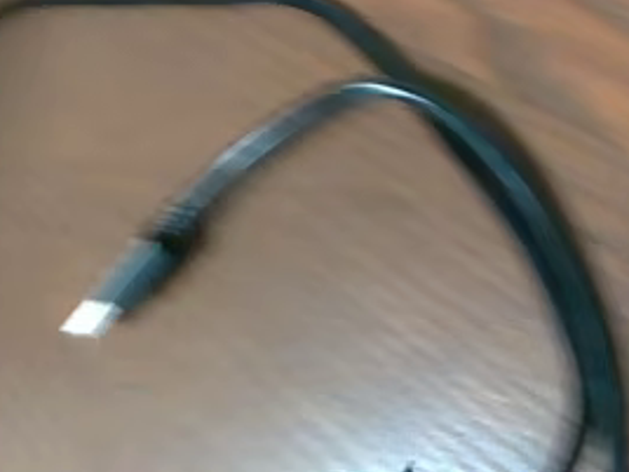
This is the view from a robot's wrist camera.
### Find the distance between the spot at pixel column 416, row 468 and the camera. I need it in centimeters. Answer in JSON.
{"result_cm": 14.9}

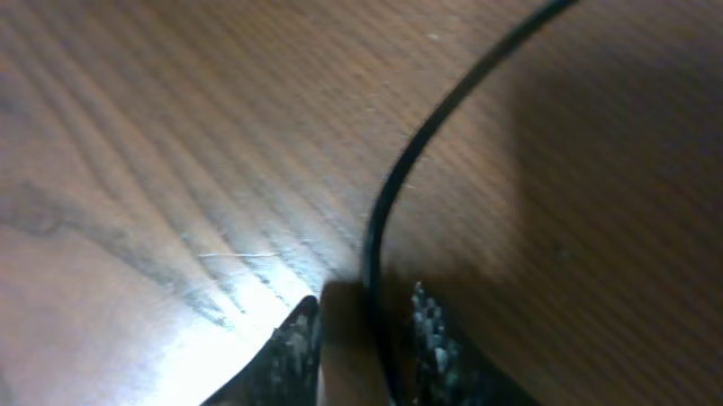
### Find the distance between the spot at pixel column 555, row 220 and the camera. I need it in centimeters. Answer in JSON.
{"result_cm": 9.7}

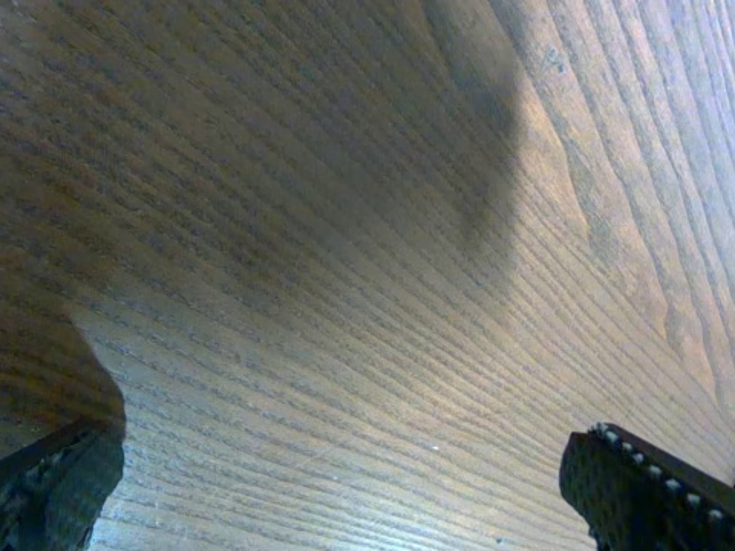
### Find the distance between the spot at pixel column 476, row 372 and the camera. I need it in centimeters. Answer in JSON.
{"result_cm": 15.6}

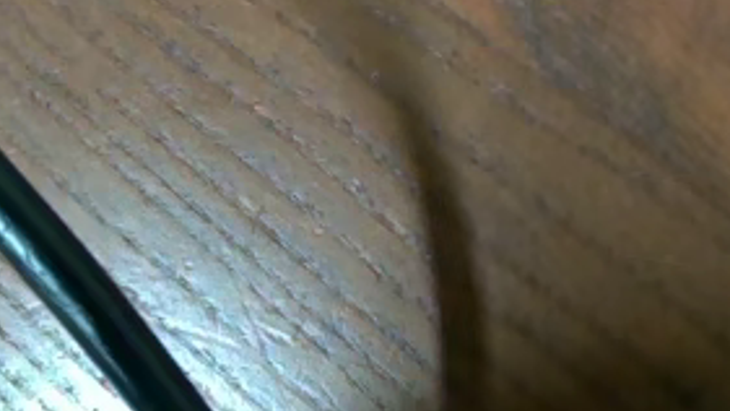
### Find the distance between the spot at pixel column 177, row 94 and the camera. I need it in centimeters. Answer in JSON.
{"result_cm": 9.9}

